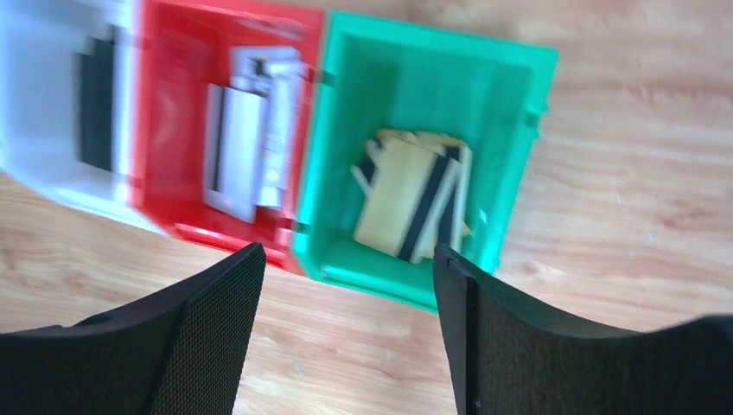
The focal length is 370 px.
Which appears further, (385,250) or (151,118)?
(385,250)

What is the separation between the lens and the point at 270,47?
0.924 ft

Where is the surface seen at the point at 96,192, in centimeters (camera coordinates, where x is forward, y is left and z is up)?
(30.7, 22.2, 1.1)

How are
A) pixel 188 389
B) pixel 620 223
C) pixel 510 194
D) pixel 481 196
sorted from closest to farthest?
pixel 188 389 → pixel 510 194 → pixel 481 196 → pixel 620 223

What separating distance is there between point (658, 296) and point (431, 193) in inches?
7.06

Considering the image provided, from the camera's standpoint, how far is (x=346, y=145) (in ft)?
0.825

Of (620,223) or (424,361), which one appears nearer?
(620,223)

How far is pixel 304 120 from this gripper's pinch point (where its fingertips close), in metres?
0.100

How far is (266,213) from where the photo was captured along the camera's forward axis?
303mm

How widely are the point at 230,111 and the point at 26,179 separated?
17.2 centimetres

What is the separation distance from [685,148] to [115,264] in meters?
0.487

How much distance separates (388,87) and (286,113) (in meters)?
0.079

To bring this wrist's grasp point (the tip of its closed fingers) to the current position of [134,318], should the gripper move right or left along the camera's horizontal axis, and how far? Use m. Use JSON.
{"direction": "left", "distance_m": 0.040}

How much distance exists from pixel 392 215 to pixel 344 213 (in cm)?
3.9

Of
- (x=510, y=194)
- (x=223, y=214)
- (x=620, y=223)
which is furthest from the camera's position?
(x=223, y=214)

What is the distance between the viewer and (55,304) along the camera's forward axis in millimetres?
397

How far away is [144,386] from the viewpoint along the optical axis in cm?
6.7

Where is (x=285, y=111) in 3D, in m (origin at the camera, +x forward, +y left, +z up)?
(0.279, 0.058, 0.070)

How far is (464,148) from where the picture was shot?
265 mm

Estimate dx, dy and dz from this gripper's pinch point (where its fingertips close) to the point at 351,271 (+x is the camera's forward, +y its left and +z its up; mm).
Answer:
(117, 2, -27)

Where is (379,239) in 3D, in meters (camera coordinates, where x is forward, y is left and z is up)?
(0.289, -0.012, -0.026)

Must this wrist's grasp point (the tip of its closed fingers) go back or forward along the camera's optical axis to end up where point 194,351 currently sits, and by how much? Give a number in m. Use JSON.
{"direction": "back", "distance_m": 0.063}

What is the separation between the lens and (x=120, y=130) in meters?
0.244

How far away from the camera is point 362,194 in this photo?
0.947ft

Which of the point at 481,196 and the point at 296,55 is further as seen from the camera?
the point at 296,55

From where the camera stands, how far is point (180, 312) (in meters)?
0.081

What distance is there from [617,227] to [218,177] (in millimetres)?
307
